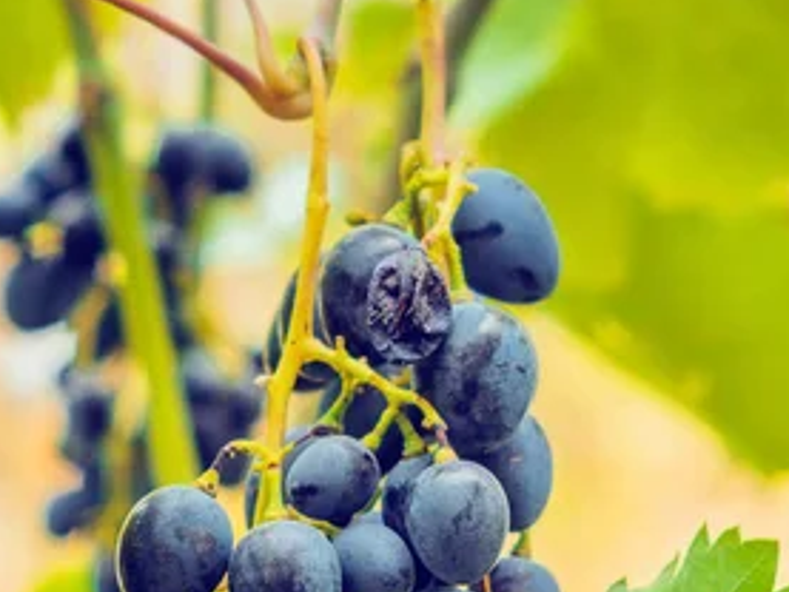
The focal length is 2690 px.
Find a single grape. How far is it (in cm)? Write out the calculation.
Pixel: (482, 377)
Endpoints: (477, 451), (482, 303)
Size in pixels = √((482 - 477)² + (451 - 303)²) = 148 px
Physical size ≈ 2.1 cm
Distance from the camera = focal length · physical size / size in pixels = 2690 · 2.1 / 148 = 38.2 cm
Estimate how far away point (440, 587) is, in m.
0.381
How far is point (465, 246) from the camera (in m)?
0.408
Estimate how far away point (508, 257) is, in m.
0.406
